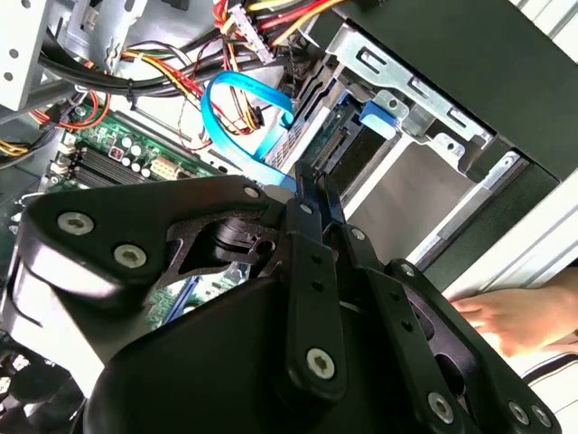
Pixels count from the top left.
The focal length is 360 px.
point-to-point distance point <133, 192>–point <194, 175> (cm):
24.1
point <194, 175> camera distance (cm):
32.1
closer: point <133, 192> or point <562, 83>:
point <133, 192>
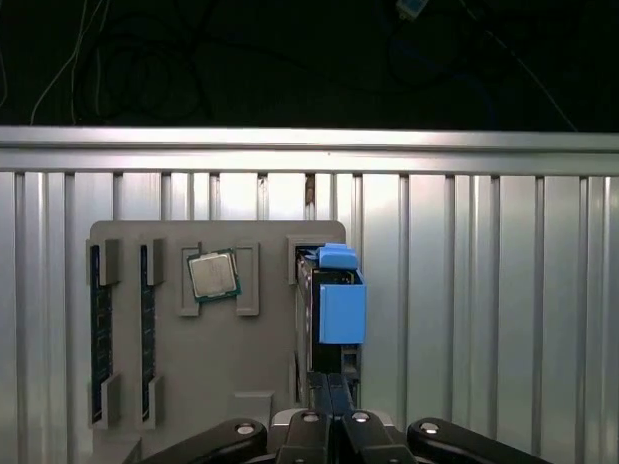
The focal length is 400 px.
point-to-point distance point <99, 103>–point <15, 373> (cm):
99.7
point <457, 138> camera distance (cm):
33.6
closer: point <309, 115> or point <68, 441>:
point <68, 441>
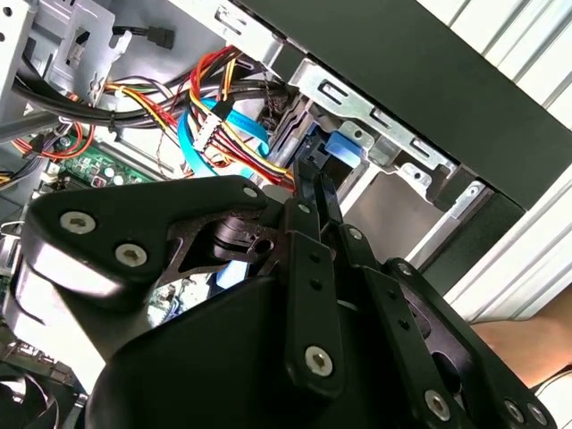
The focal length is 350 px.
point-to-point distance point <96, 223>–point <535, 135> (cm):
16.6
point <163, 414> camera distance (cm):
5.2
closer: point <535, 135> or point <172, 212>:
point <172, 212>
